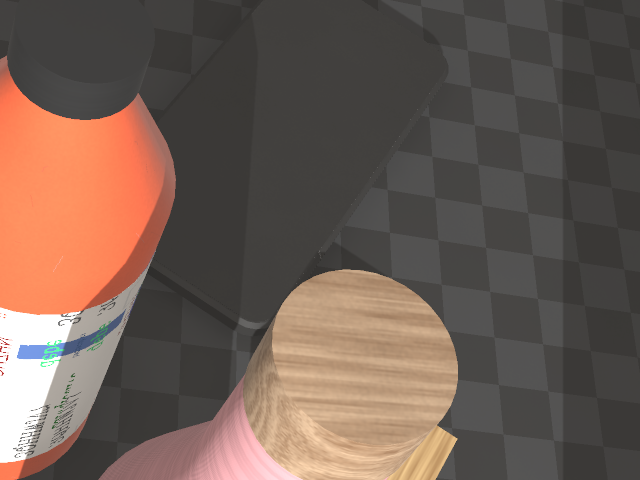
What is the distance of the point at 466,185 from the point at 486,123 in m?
0.03

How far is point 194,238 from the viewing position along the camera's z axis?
496 mm

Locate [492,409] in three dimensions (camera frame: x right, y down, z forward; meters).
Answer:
(0.059, 0.058, 0.506)

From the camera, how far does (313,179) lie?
524 millimetres

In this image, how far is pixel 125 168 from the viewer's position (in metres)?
0.34

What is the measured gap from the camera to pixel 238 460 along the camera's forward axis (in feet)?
0.79

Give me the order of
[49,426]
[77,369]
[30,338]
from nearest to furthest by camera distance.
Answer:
[30,338], [77,369], [49,426]

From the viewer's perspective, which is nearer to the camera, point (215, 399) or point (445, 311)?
point (215, 399)

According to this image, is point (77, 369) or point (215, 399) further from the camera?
point (215, 399)

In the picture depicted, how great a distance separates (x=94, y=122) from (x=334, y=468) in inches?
5.01

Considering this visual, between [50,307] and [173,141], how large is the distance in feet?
0.56

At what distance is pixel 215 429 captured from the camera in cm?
24.9

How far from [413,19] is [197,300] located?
6.73 inches

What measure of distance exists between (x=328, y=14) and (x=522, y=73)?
0.09 m

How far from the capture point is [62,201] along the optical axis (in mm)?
331

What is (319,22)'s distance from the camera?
0.56 metres

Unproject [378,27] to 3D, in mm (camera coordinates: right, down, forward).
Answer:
(23, -83, 573)

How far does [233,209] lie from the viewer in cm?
50.7

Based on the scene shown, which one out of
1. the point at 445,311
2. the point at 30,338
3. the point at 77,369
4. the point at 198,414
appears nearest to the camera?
the point at 30,338

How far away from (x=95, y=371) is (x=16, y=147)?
9.6 cm

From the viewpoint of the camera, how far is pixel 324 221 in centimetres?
51.6

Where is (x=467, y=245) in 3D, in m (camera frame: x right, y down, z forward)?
(0.054, 0.002, 0.540)
